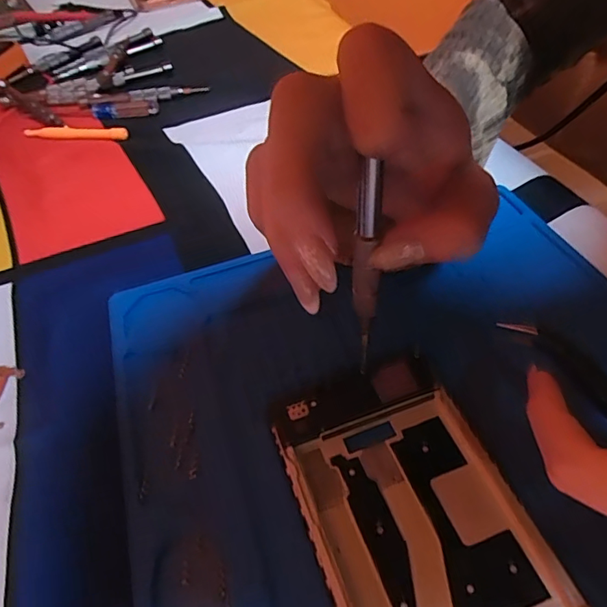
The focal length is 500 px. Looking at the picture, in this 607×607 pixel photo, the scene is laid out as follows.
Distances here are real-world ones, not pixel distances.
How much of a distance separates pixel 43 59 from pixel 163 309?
1.196ft

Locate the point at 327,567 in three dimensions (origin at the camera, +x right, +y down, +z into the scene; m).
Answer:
(0.008, 0.085, 0.160)

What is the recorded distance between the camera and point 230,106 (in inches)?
15.13

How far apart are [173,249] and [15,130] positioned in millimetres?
212

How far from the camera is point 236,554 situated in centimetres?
16.9

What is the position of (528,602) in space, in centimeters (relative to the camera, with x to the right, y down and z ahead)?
(6.8, 9.0, 15.1)

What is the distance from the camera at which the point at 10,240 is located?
1.008 ft

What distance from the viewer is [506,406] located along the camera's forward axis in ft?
0.64

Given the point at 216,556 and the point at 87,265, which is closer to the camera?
the point at 216,556

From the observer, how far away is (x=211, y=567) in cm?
16.7

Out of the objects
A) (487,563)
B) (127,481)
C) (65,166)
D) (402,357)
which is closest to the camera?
(487,563)

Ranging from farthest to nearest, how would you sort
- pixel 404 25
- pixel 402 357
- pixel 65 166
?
1. pixel 404 25
2. pixel 65 166
3. pixel 402 357

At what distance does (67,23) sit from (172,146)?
286mm

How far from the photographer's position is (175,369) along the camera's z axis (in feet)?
0.73

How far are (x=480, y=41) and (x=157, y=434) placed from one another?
11.66 inches

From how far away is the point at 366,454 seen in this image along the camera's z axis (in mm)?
187

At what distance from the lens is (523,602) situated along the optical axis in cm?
15.1

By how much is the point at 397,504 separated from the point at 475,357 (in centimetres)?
6.9

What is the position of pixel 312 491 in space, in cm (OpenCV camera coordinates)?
(0.3, 6.7, 17.8)

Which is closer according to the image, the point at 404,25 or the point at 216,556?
the point at 216,556

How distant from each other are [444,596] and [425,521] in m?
0.02

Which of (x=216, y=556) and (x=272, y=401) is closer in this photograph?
(x=216, y=556)

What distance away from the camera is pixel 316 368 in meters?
0.21
